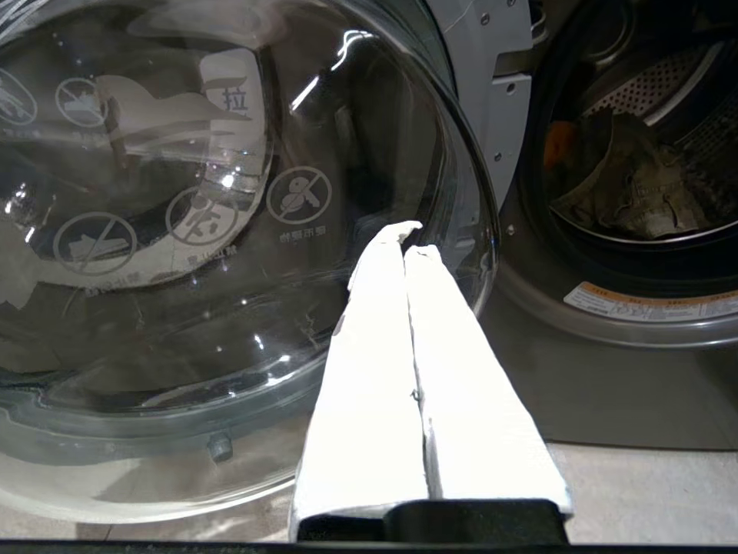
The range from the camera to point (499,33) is 14.3 in.
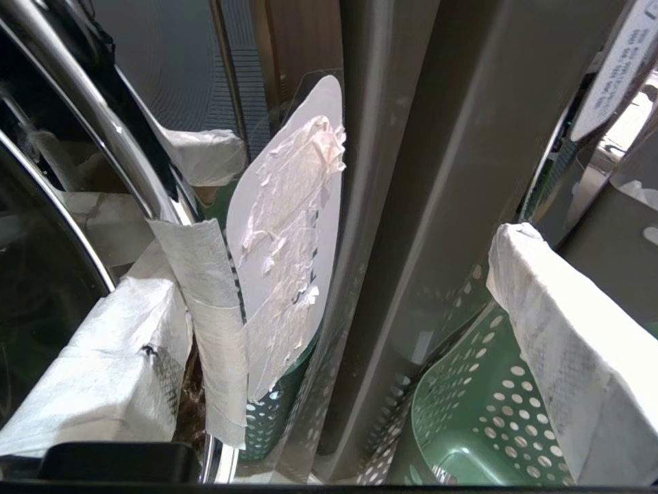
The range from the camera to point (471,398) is 20.6 in.
